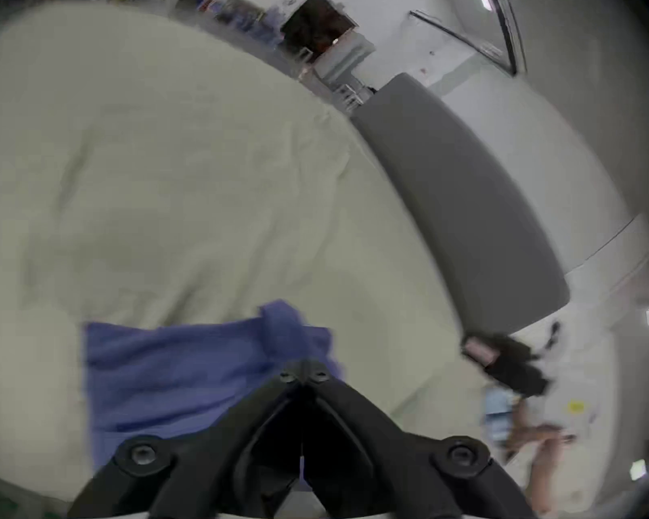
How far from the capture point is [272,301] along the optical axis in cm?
30.3

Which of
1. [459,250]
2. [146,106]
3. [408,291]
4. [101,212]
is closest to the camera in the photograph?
[101,212]

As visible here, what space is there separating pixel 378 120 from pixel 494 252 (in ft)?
3.11

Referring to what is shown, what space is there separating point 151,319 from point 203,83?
0.60 m

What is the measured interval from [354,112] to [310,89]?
3775 millimetres

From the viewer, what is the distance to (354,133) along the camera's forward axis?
47.65 inches

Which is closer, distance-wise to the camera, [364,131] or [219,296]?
[219,296]

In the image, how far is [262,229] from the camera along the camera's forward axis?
0.35 meters

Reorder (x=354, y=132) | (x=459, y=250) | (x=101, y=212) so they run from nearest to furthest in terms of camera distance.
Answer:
1. (x=101, y=212)
2. (x=459, y=250)
3. (x=354, y=132)

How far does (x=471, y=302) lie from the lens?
0.79 metres

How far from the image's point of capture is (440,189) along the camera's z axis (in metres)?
0.92

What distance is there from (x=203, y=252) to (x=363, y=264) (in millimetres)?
361

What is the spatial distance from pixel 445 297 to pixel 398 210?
41.1 centimetres

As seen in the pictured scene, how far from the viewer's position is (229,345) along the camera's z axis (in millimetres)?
224

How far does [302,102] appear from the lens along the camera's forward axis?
2.990 feet

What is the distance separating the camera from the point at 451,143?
2.891 ft

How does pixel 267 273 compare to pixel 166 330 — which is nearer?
pixel 166 330

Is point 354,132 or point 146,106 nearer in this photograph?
point 146,106

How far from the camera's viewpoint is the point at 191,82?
395 mm

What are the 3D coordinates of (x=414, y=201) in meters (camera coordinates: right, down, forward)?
(0.421, -0.263, 0.999)

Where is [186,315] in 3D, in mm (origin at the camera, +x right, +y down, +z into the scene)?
(-145, 60, 209)

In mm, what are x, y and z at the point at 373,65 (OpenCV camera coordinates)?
(1803, -6283, 5668)

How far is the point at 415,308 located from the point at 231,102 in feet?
2.47
